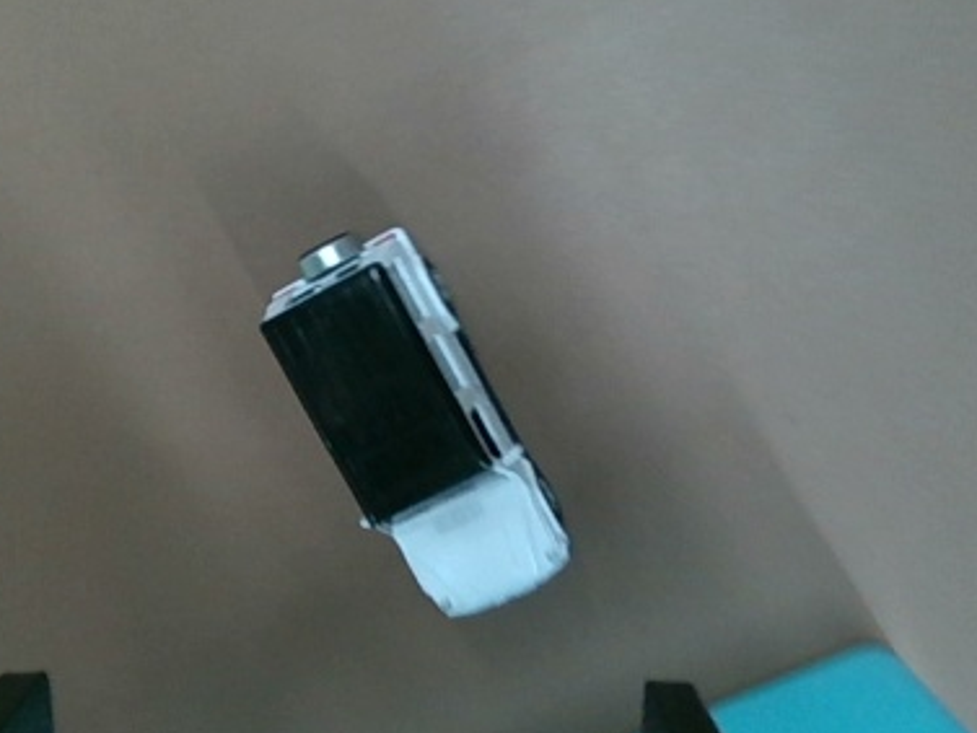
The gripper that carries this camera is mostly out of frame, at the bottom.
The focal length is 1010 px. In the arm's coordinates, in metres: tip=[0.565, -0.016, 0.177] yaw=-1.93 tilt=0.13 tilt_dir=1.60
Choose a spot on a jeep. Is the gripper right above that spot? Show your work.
Jeep: at (410, 418)
Going straight down, the gripper lands at: (437, 470)
Gap right in the picture: about -0.008 m
Gap up in the picture: about 0.016 m
Picture right, in the arm's axes = (cos(yaw), sin(yaw)) = (cos(-1.93), sin(-1.93)) = (-0.352, -0.936)
Picture up, in the arm's axes = (-sin(yaw), cos(yaw)) = (0.936, -0.352)
Move = gap right * picture right + gap up * picture up = -0.008 * (-0.352, -0.936) + 0.016 * (0.936, -0.352) = (0.018, 0.002) m
Goal = tip + move = (0.565, -0.016) + (0.018, 0.002) = (0.583, -0.014) m
Length of the move = sqrt(0.018^2 + 0.002^2) = 0.018 m
Lined up (within 0.02 m)? 0.018 < 0.02, so yes
